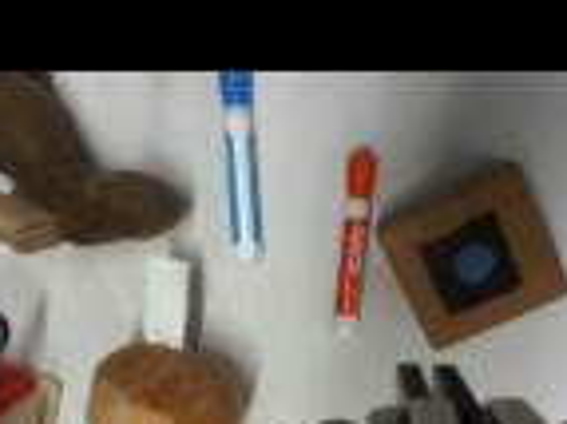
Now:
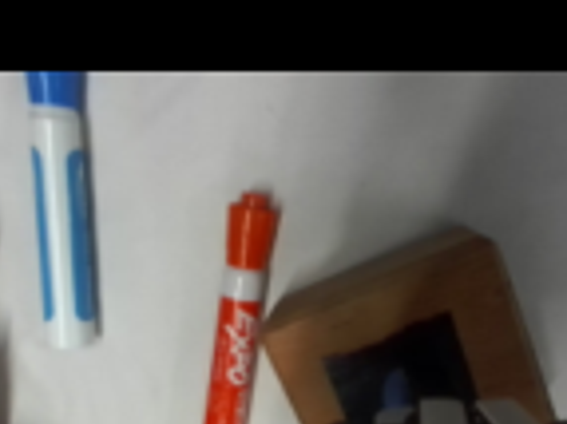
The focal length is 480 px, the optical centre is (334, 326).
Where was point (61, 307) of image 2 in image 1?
[244, 234]
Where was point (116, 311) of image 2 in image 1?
[273, 236]
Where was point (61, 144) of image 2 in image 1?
[243, 130]
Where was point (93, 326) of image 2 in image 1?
[260, 246]
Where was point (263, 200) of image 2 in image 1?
[368, 154]
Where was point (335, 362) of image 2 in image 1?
[424, 248]
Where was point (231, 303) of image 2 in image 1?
[351, 221]
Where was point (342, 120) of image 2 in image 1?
[416, 96]
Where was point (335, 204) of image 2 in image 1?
[413, 151]
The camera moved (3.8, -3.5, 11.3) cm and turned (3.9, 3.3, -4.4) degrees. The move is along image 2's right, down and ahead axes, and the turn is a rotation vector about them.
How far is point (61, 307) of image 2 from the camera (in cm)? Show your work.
In image 1: (244, 234)
Lens distortion: small
Without the rotation = (244, 234) rotated by (-3.9, -3.3, 4.4) degrees = (222, 259)
Shift in x = 222 - 61 = 161 px
Pixels from centre = 222 - 334 = -112 px
Depth = (focal length × move right - pixels from centre × move ahead) / shift = (480 × 3.8 - (-112) × 11.3) / 161 = (1824 - (-1265.6)) / 161 = 3089.6 / 161 = 19.2 cm
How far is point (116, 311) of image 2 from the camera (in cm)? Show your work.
In image 1: (273, 236)
Lens distortion: small
Without the rotation = (273, 236) rotated by (-3.9, -3.3, 4.4) degrees = (251, 263)
Shift in x = 251 - 116 = 135 px
Pixels from centre = 251 - 334 = -83 px
Depth = (focal length × move right - pixels from centre × move ahead) / shift = (480 × 3.8 - (-83) × 11.3) / 135 = (1824 - (-937.9)) / 135 = 2761.9 / 135 = 20.5 cm
